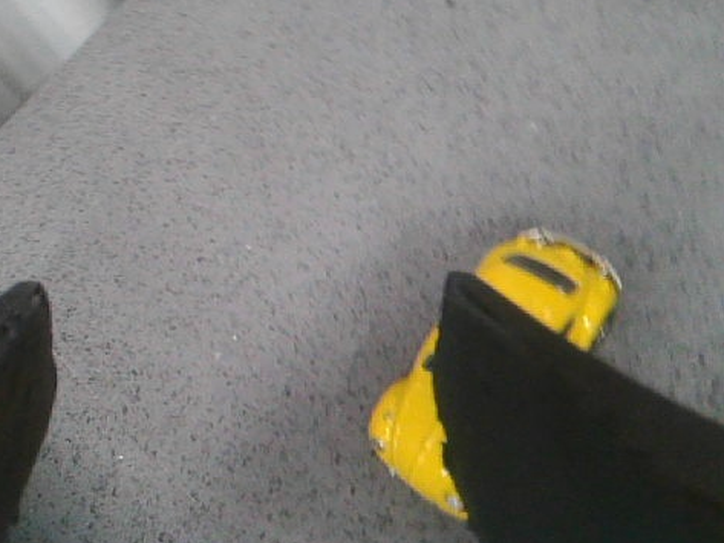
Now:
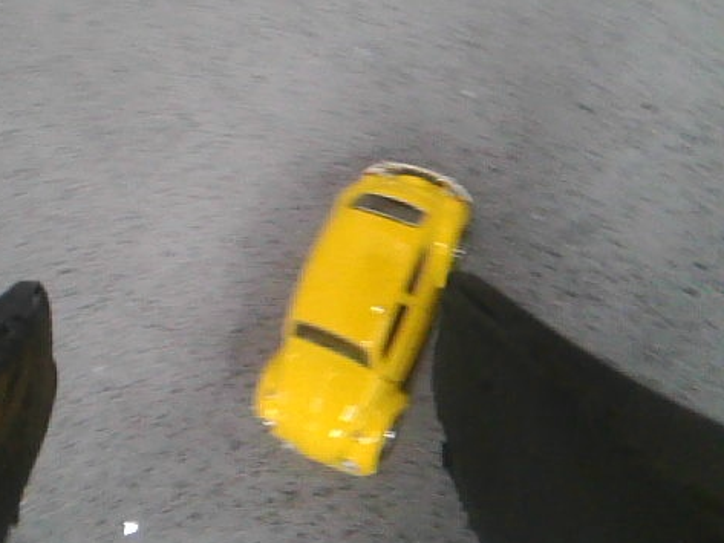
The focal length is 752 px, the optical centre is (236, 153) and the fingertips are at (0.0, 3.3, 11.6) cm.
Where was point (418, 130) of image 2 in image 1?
[578, 211]
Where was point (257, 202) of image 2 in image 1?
[400, 241]
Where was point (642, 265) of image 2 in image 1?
out of view
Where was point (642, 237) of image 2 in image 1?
out of view
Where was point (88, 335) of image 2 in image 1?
[212, 321]
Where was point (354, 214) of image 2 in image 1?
[505, 270]
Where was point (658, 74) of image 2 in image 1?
out of view
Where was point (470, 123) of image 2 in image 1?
[633, 215]
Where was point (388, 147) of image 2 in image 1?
[543, 219]
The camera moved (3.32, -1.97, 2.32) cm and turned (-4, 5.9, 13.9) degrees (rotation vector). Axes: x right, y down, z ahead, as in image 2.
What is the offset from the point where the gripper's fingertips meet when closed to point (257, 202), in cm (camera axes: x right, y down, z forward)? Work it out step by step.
In image 1: (400, 241)
Lens distortion: small
Corrected for the turn = (400, 241) rotated by (4, -5.9, -13.9) degrees = (330, 156)
Parallax in x = 330 - 257 = 73 px
Pixels from centre = 330 - 236 = 94 px
Depth = (focal length · move right - pixels from centre · move ahead) / parallax = (752 · 3.32 - 94 · 2.32) / 73 = (2496.64 - 218.08) / 73 = 2278.56 / 73 = 31.2 cm
Right of the camera = (x - centre x) · depth / focal length = (257 - 236) · 31.2 / 752 = 0.9 cm
Down from the camera = (y - centre y) · depth / focal length = (202 - 153) · 31.2 / 752 = 2.0 cm
Offset = (right, down, depth) - fingertips = (0.9, 2.0, 31.2) - (0.0, 3.3, 11.6) = (0.9, -1.3, 19.6) cm
Is that point where the fingertips would close? no
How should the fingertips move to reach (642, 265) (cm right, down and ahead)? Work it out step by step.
In image 1: out of view, so can't triangulate
Estimated depth ≈ 24.9 cm
Right of the camera = (x - centre x) · depth / focal length = (642 - 236) · 24.9 / 752 = 13.4 cm
Down from the camera = (y - centre y) · depth / focal length = (265 - 153) · 24.9 / 752 = 3.7 cm
Offset = (right, down, depth) - fingertips = (13.4, 3.7, 24.9) - (0.0, 3.3, 11.6) = (13.4, 0.4, 13.3) cm
Is that point where the fingertips would close? no
